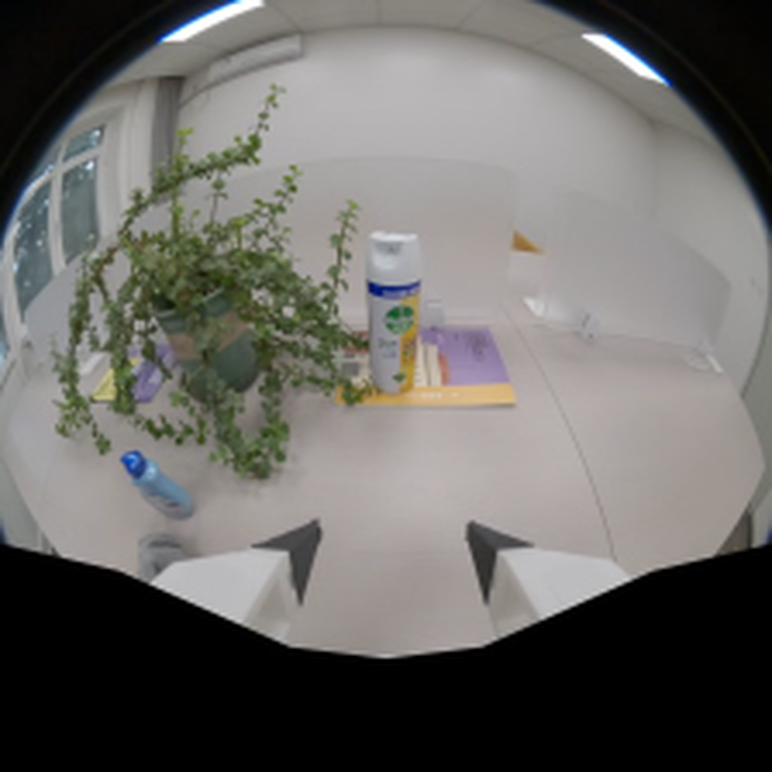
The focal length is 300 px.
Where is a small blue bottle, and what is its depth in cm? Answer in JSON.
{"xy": [163, 494], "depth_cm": 24.0}
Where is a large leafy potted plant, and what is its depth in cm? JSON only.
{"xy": [229, 298], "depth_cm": 33.9}
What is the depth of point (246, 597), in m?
0.06
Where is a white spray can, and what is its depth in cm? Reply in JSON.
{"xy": [394, 260], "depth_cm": 29.8}
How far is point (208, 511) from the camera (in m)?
0.28
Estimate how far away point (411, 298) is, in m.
0.32
